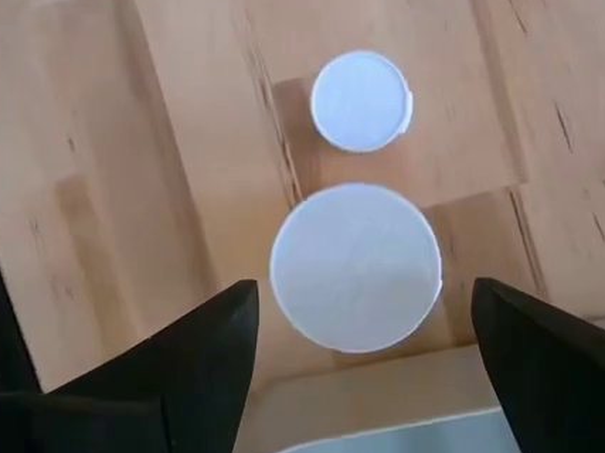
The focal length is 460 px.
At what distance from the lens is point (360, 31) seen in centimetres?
17.4

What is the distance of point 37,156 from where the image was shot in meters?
0.199

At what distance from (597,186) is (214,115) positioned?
0.152 m

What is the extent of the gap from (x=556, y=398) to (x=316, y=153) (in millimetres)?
129

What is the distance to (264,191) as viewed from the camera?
0.187 m

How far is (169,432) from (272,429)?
0.102m

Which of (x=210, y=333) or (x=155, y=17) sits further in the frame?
(x=155, y=17)

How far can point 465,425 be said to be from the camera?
0.186 metres

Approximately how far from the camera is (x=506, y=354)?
8.7 centimetres

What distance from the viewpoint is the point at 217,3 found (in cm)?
18.0

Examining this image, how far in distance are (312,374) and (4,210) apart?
0.150 meters

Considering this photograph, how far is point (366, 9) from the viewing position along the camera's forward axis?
0.173 m

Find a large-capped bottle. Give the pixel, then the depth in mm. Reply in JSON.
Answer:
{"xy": [354, 266], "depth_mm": 119}

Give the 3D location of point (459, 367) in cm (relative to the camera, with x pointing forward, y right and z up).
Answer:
(16.5, 5.7, -5.1)

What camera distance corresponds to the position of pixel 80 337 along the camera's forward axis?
0.678 feet

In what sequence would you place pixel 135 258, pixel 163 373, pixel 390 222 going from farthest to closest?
pixel 135 258 > pixel 390 222 > pixel 163 373

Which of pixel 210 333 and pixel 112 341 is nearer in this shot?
pixel 210 333

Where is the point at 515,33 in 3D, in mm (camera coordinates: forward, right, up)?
(166, 80, 73)
